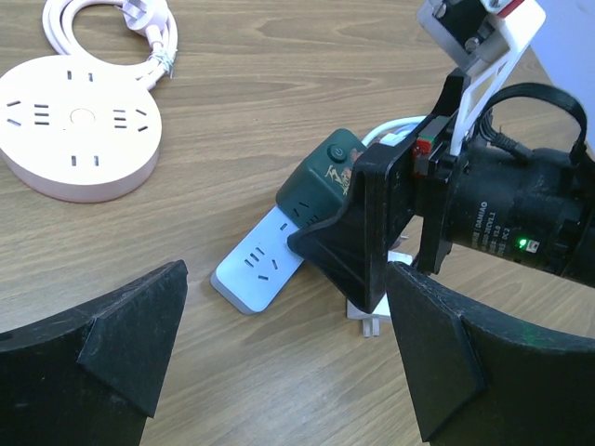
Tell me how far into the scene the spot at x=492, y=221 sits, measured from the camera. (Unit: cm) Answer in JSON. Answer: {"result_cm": 18.1}
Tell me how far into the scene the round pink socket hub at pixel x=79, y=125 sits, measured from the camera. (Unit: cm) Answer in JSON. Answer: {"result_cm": 23.8}
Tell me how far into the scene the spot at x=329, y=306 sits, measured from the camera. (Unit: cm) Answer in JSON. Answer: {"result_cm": 30.2}
